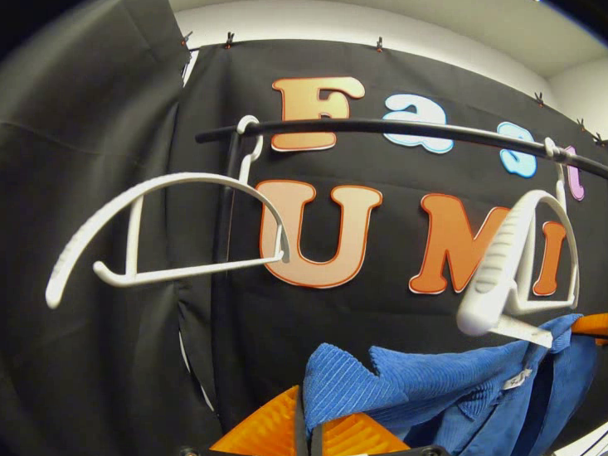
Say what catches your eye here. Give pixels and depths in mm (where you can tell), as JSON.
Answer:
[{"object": "blue ribbed garment", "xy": [445, 383]}, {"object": "black rail", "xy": [412, 131], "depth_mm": 227}, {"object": "white hanger", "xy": [518, 262]}, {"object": "black upright post", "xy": [221, 288], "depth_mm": 276}]

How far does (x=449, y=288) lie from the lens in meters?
0.664

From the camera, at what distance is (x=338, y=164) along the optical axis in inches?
27.35

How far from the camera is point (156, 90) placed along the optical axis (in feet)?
2.033

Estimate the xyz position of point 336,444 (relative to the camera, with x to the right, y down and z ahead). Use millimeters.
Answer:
(11, 90, 66)

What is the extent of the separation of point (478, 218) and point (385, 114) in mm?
441

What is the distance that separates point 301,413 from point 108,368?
0.572 m

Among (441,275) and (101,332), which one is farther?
(441,275)

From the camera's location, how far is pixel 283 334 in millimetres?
731

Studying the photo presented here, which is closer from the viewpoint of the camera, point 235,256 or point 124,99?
point 124,99

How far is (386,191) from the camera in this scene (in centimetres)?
67.6

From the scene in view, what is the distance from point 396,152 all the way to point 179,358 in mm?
932

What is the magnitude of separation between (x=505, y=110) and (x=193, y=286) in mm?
1261

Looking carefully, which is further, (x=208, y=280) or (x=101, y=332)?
(x=208, y=280)

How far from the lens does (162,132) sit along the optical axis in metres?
0.684

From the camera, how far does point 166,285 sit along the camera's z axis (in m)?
0.674

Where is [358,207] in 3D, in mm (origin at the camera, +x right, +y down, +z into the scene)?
(142, -62, 682)

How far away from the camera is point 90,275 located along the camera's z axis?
15.73 inches
